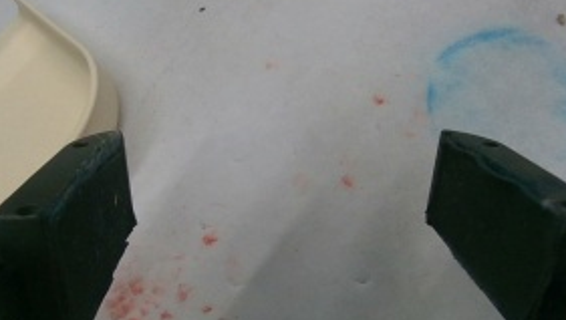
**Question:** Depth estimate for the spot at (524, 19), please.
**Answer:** 14.3 cm.

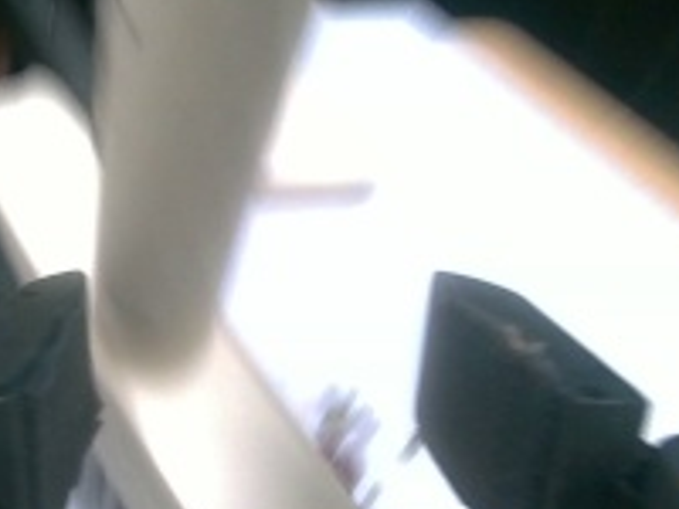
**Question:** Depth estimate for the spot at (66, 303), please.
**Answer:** 8.3 cm.

